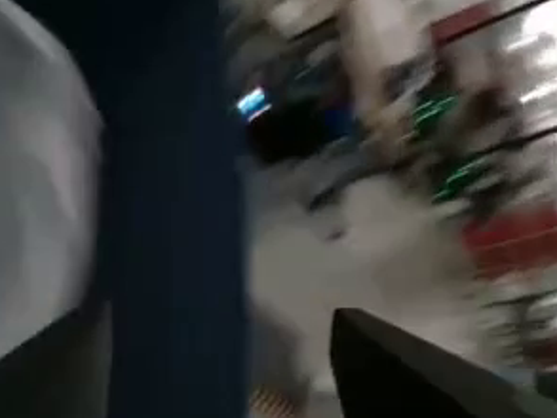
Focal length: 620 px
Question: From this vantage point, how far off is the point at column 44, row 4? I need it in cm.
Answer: It's about 43.5 centimetres away.

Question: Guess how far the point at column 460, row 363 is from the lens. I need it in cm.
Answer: Around 8.6 centimetres.

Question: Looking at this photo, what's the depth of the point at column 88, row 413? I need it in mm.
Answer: About 91 millimetres.

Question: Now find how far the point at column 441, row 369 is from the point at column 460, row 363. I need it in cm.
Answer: About 0.4 centimetres apart.

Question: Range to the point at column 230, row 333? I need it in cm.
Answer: 31.1 centimetres or so.

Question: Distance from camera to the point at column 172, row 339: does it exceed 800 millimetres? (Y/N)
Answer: N

